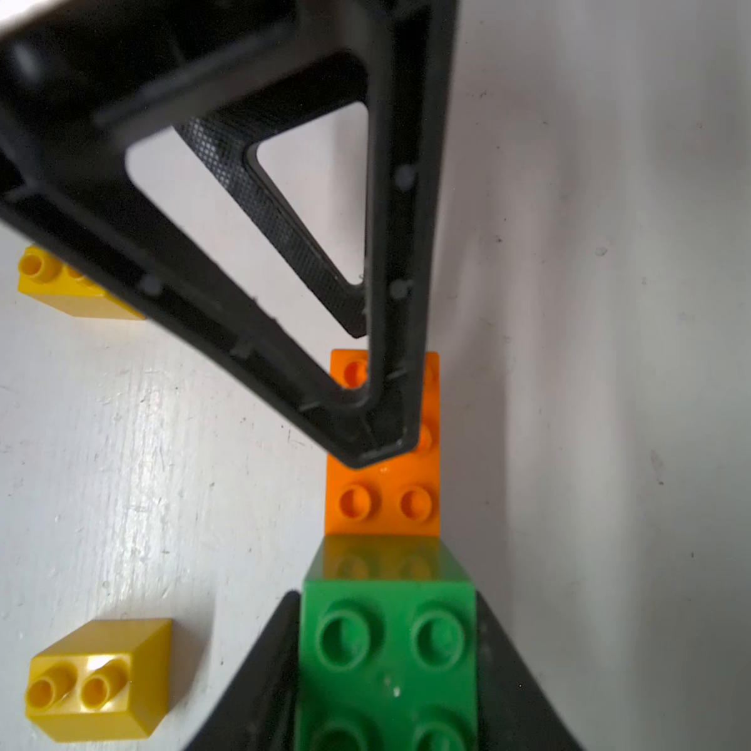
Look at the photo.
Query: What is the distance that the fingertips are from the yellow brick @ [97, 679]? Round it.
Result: 10cm.
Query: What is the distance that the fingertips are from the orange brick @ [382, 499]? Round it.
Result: 3cm.
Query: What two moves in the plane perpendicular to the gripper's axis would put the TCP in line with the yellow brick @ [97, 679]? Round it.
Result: Left 9cm, down 5cm.
